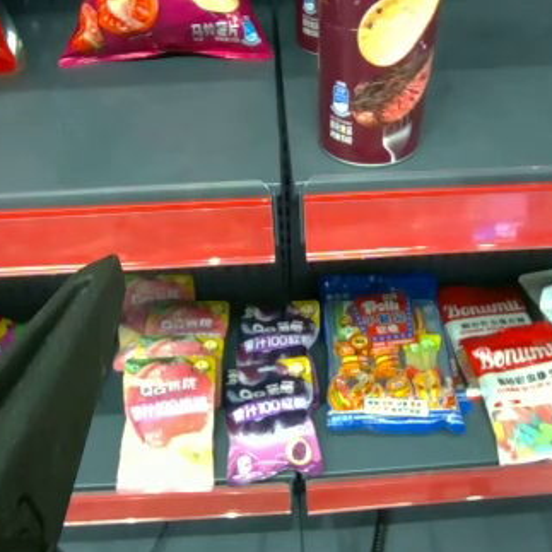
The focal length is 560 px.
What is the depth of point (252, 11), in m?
0.447
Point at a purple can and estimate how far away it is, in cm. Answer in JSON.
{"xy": [380, 19], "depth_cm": 28.7}
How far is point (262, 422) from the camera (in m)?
0.670
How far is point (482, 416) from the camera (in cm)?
68.8
